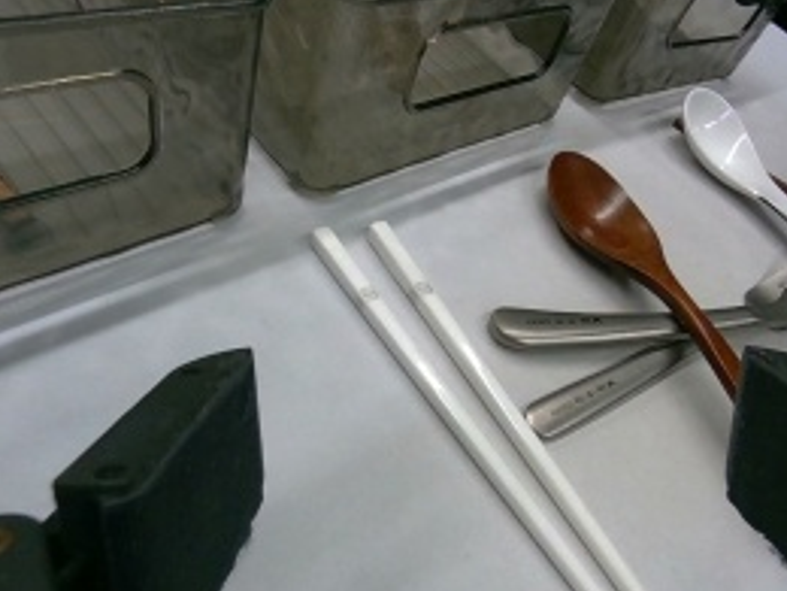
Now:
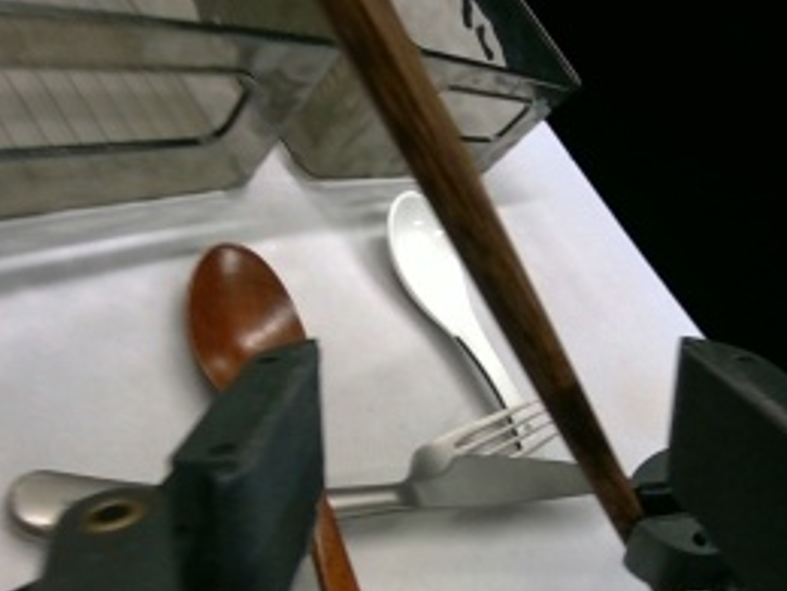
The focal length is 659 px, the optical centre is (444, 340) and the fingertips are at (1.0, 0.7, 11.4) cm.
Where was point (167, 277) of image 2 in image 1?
[526, 186]
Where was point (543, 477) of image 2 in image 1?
out of view
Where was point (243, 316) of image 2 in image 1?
[588, 204]
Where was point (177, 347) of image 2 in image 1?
[551, 228]
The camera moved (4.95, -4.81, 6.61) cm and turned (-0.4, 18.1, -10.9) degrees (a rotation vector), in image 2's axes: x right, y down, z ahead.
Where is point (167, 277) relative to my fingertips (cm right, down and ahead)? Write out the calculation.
Same point in image 1: (526, 186)
Lens distortion: small
Corrected for the turn = (526, 186) rotated by (0.4, -18.1, 10.9) degrees = (346, 179)
Shift in x = 346 − 167 = 179 px
Pixels from centre = 346 − 444 = -98 px
Depth = (focal length × move right − pixels from centre × move ahead) ÷ shift = (659 × 4.95 − (-98) × 6.61) ÷ 179 = (3262.05 − (-647.78)) ÷ 179 = 3909.83 ÷ 179 = 21.8 cm
Right of the camera = (x − centre x) × depth ÷ focal length = (167 − 444) × 21.8 ÷ 659 = -9.2 cm
Down from the camera = (y − centre y) × depth ÷ focal length = (277 − 340) × 21.8 ÷ 659 = -2.1 cm
From the fingertips = (right, down, depth) − fingertips = (-9.2, -2.1, 21.8) − (1.0, 0.7, 11.4) = (-10.2, -2.8, 10.4) cm
Would closing now pinch that exact spot? no
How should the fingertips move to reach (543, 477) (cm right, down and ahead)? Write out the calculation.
Same point in image 1: out of view, so can't triangulate
Estimated depth ≈ 25.8 cm
Right of the camera = (x − centre x) × depth ÷ focal length = (543 − 444) × 25.8 ÷ 659 = 3.9 cm
Down from the camera = (y − centre y) × depth ÷ focal length = (477 − 340) × 25.8 ÷ 659 = 5.4 cm
From the fingertips = (right, down, depth) − fingertips = (3.9, 5.4, 25.8) − (1.0, 0.7, 11.4) = (2.9, 4.7, 14.4) cm
Would closing now pinch that exact spot? no
